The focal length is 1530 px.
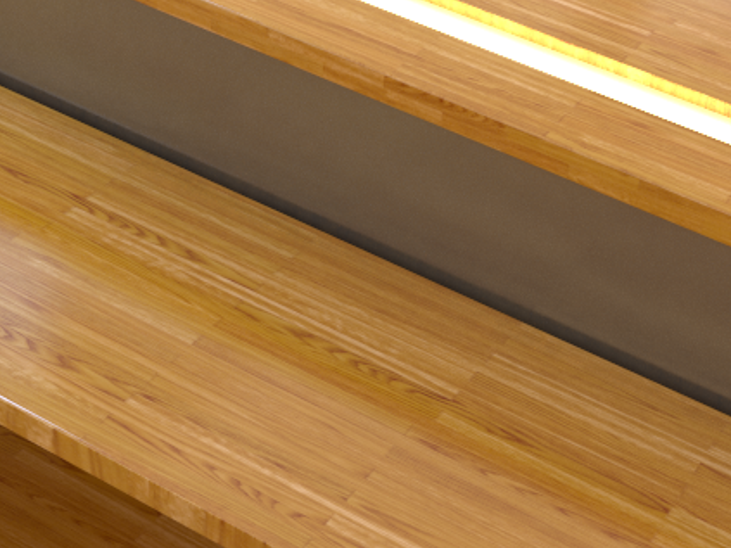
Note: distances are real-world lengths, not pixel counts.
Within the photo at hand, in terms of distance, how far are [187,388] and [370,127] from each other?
44 centimetres

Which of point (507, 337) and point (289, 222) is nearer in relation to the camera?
point (507, 337)

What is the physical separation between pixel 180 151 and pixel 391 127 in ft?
1.40

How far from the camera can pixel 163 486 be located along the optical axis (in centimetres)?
192

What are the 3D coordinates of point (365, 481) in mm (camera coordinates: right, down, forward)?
(2, 255, 1941)

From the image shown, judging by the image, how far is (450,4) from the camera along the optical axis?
7.44ft

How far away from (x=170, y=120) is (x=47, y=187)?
0.21 m

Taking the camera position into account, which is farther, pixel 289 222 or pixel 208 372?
pixel 289 222

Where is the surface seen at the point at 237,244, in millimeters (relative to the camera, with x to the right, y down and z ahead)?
(-185, -45, 2283)

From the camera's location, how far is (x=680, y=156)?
1973 mm

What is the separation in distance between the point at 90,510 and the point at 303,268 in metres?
0.69

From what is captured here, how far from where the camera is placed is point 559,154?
1.99m

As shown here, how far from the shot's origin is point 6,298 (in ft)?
7.12

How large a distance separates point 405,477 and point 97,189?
2.38ft

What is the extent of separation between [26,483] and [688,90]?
133cm

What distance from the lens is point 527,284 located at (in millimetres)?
2160

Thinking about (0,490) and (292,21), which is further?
(0,490)

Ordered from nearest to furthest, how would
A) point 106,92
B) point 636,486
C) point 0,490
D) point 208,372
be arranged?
point 636,486 < point 208,372 < point 106,92 < point 0,490

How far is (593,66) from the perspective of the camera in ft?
7.13

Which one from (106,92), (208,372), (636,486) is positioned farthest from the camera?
(106,92)

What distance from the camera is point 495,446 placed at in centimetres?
199

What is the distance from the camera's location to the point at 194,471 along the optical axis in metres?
1.94

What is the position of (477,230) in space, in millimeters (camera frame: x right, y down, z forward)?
(158, -61, 2159)
